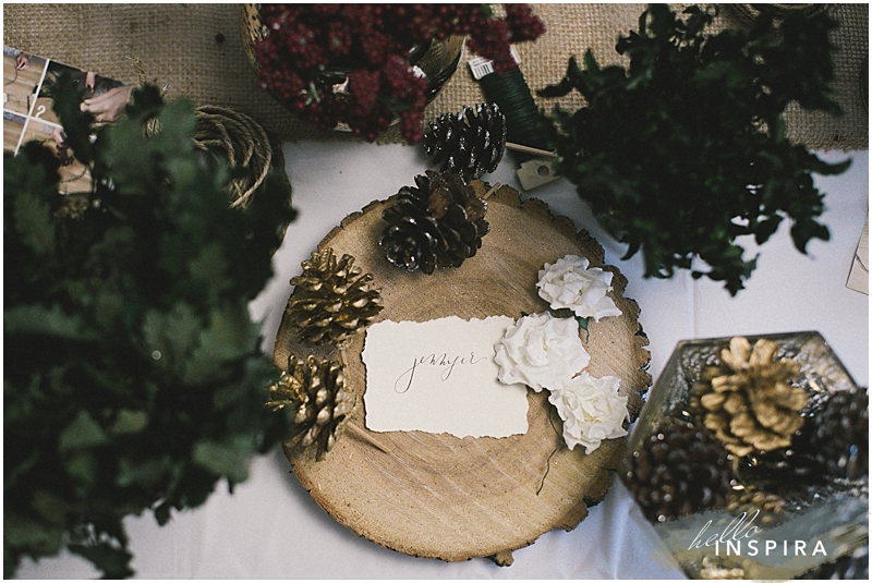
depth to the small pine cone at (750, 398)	46.0 centimetres.
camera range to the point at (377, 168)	56.1 centimetres.
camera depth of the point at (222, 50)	55.6 centimetres.
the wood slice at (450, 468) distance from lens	52.3 centimetres.
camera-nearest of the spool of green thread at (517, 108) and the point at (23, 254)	The point at (23, 254).
